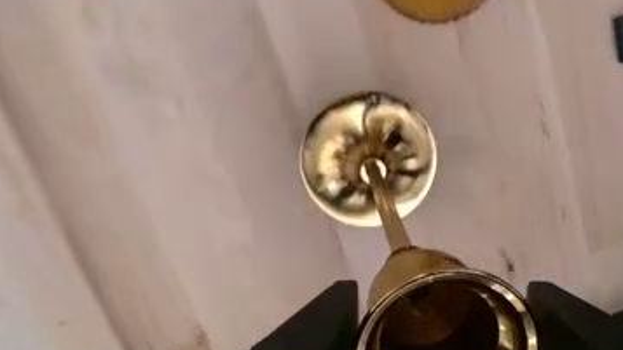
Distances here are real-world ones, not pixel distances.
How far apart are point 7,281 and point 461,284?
0.968 feet

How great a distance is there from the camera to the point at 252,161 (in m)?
0.312

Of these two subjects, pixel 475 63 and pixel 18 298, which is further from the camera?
pixel 18 298

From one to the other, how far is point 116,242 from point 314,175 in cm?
12.1

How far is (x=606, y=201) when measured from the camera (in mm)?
315

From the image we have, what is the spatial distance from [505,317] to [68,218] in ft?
0.899

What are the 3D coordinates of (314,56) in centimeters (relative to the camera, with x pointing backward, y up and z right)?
(-29.9, 6.1, 0.3)

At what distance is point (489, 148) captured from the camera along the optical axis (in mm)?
309

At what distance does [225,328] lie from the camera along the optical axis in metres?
0.333

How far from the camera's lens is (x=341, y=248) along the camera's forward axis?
0.322 metres

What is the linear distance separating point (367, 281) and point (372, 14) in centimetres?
14.8

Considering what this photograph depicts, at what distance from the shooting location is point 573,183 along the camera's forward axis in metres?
0.313

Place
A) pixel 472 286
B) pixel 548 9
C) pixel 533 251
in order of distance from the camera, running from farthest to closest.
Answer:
1. pixel 533 251
2. pixel 548 9
3. pixel 472 286

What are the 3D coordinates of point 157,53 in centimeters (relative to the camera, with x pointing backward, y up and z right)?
(-30.0, 6.0, -7.5)

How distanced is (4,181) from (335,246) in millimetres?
175

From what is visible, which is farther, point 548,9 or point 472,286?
point 548,9

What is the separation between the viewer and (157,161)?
1.024ft

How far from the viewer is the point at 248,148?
31.0 centimetres

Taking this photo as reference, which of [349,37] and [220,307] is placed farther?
[220,307]

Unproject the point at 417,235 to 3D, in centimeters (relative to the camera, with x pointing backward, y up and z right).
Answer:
(-32.0, -3.5, 6.2)

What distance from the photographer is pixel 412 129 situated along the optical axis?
27.3cm

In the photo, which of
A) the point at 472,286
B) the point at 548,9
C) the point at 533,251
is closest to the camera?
the point at 472,286

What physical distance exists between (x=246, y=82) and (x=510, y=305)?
0.229 m
